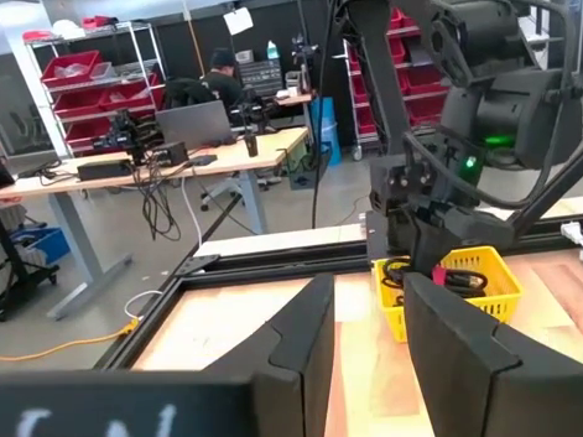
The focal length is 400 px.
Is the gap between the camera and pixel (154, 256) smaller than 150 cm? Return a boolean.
False
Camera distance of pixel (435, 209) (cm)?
38.5 cm.
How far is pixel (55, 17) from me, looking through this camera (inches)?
193.6 in.
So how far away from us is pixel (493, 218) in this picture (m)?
0.331 m.
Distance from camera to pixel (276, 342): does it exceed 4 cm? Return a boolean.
True
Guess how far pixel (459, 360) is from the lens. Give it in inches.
2.6 in.
